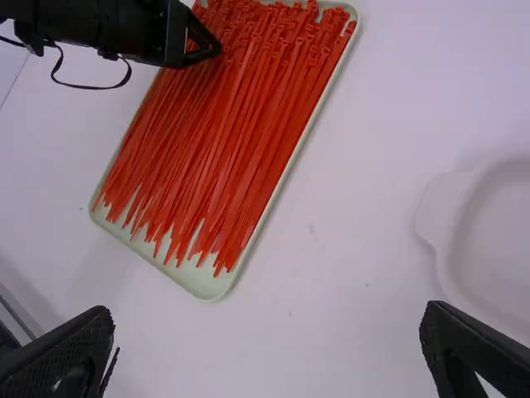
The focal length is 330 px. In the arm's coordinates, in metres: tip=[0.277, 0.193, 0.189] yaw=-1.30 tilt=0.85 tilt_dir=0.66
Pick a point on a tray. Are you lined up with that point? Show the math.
Tray: at (207, 288)
Spot straight below the gripper: (368, 312)
Gap right in the image ~ -0.169 m
Gap up in the image ~ 0.027 m
Image right, in the arm's axes = (cos(yaw), sin(yaw)) = (cos(-1.30), sin(-1.30)) = (0.267, -0.964)
Image up, in the arm's axes = (-sin(yaw), cos(yaw)) = (0.964, 0.267)
Move = gap right * image right + gap up * image up = -0.169 * (0.267, -0.964) + 0.027 * (0.964, 0.267) = (-0.019, 0.170) m
Goal = tip + move = (0.277, 0.193) + (-0.019, 0.170) = (0.258, 0.363) m
Length of the move = sqrt((-0.019)**2 + 0.170**2) = 0.171 m
Lined up (within 0.02 m)? 0.171 >= 0.02, so no
